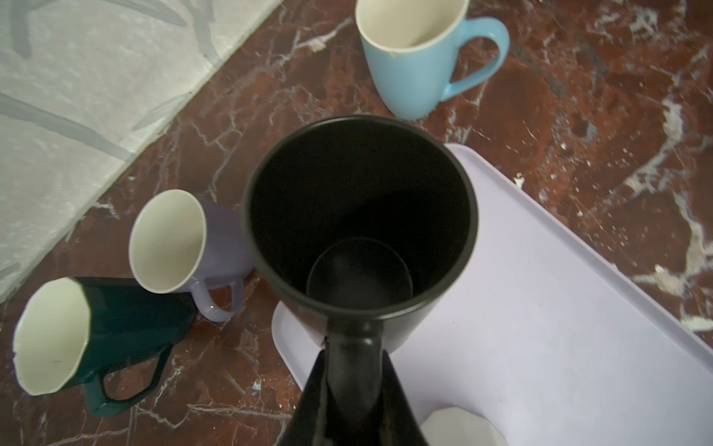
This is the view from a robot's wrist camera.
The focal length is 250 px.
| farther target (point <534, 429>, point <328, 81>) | Point <328, 81> |
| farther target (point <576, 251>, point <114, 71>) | Point <114, 71> |
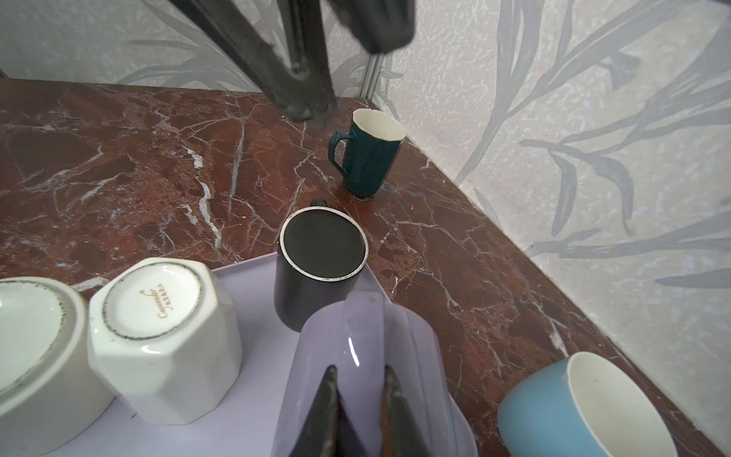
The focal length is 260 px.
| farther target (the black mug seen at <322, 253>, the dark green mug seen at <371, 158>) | The dark green mug |
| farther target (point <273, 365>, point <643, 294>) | Point <643, 294> |
